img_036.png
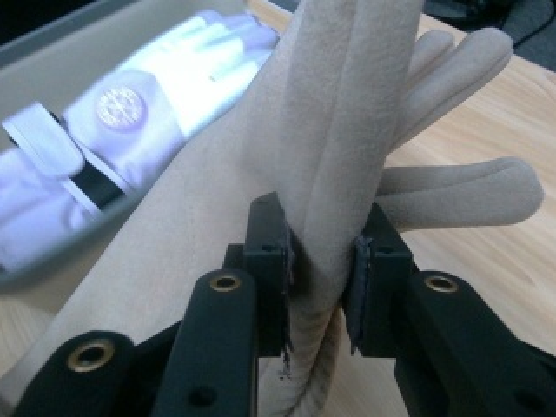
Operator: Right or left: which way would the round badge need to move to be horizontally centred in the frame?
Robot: Right.
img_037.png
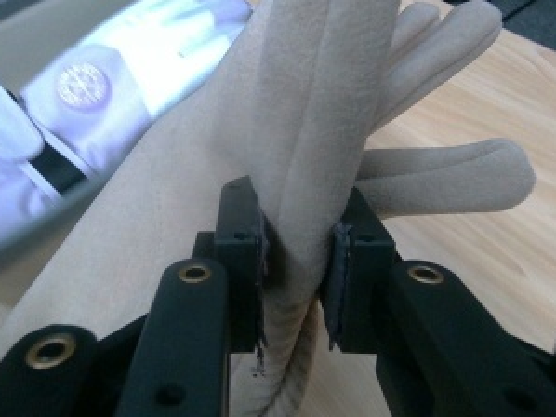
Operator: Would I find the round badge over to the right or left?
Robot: Left.
